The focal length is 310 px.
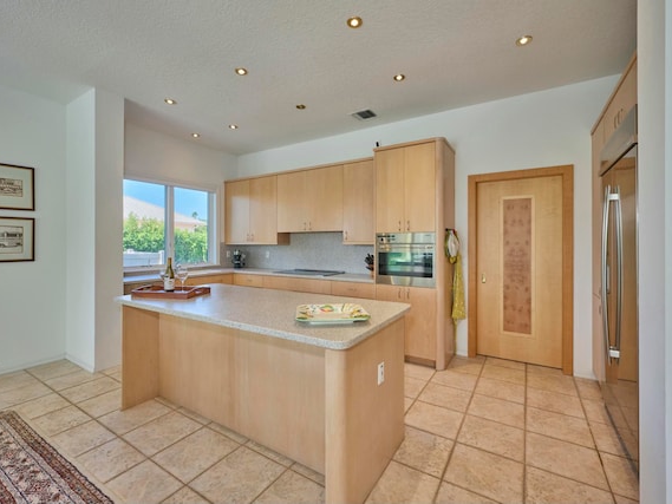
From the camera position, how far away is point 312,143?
4.77 meters

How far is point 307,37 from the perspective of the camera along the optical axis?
2333 mm

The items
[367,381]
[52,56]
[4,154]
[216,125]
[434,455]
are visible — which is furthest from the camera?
[216,125]

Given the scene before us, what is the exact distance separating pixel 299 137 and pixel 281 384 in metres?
3.69

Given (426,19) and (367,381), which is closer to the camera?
(367,381)

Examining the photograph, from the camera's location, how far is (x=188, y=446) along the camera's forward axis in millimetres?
2010

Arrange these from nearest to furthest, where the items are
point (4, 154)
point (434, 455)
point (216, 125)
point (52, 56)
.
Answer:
point (434, 455), point (52, 56), point (4, 154), point (216, 125)

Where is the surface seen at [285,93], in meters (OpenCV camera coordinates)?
(-0.53, -1.65, 3.23)

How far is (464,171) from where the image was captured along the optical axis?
141 inches

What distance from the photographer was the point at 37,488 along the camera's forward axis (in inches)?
65.6

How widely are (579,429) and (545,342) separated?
4.02 ft

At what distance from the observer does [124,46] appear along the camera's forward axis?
96.1 inches

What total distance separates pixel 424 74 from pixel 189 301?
2810 mm

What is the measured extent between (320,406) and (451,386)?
166cm

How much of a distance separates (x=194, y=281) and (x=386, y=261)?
2645 millimetres

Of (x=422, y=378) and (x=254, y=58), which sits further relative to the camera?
(x=422, y=378)

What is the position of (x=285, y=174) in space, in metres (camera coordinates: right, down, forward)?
(-0.76, -1.17, 4.66)

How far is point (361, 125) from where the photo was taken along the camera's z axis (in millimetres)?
4131

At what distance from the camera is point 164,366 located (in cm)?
260

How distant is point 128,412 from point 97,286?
56.3 inches

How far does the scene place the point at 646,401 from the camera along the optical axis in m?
1.19

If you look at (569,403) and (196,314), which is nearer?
(196,314)

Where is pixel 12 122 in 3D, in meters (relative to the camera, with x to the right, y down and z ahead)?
(-3.29, -1.32, 3.14)
